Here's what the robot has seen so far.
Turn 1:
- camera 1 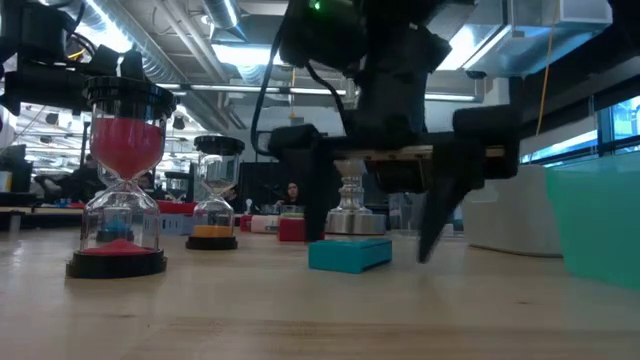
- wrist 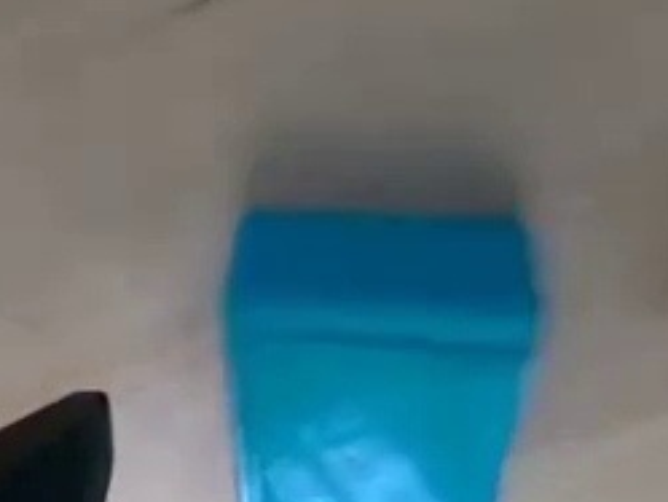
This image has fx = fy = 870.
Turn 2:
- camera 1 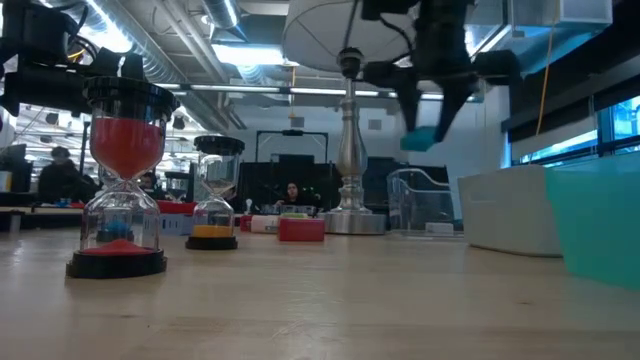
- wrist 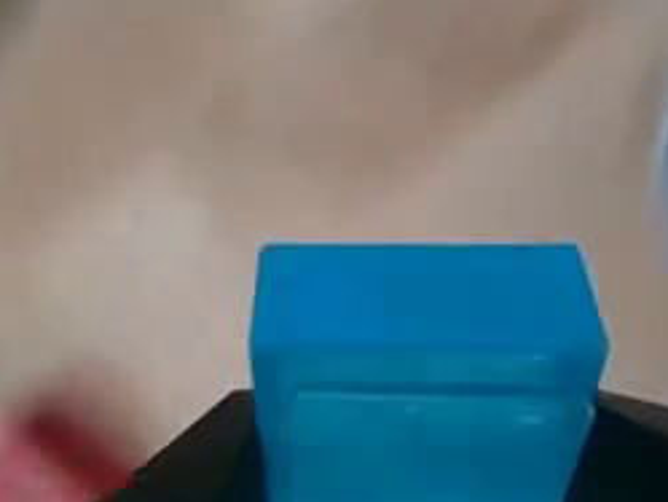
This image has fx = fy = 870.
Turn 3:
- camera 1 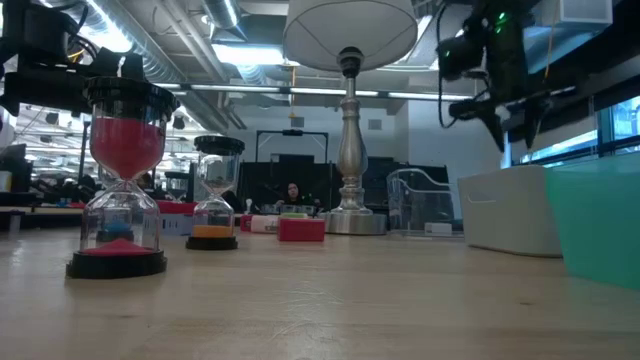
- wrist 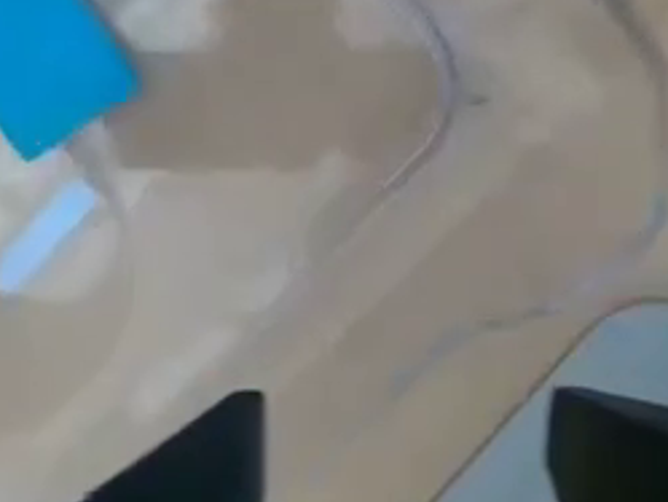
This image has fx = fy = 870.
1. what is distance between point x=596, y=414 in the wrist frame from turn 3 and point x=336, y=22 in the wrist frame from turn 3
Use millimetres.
Roughly 160 mm.
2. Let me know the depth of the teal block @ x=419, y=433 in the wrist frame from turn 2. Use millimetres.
Roughly 89 mm.
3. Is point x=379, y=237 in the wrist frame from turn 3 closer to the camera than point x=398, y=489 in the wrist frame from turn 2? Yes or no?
No.
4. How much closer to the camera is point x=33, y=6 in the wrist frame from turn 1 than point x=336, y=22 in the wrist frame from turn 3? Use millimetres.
146 mm.
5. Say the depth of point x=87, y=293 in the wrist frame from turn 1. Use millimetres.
Roughly 111 mm.
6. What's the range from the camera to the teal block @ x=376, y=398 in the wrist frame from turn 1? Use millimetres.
Roughly 93 mm.
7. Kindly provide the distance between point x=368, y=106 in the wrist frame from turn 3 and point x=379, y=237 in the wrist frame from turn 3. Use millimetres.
Roughly 37 mm.
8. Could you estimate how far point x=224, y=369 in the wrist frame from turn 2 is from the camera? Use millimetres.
Roughly 254 mm.
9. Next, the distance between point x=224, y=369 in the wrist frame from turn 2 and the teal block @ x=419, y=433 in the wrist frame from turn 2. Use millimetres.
Roughly 171 mm.
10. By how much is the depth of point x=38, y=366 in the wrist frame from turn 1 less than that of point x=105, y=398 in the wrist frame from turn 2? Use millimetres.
144 mm.
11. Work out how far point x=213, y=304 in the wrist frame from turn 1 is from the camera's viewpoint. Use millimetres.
Roughly 111 mm.
